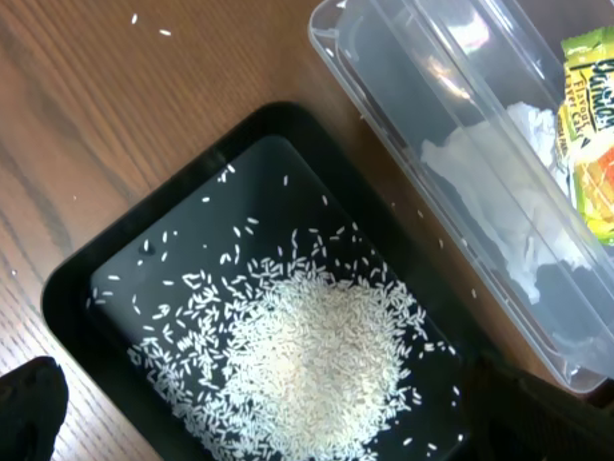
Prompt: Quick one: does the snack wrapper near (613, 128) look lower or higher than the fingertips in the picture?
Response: Higher

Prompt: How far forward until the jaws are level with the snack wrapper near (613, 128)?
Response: 18.7 centimetres

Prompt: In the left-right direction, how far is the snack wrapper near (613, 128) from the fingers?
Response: Right: 21.3 centimetres

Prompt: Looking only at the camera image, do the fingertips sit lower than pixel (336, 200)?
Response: Yes

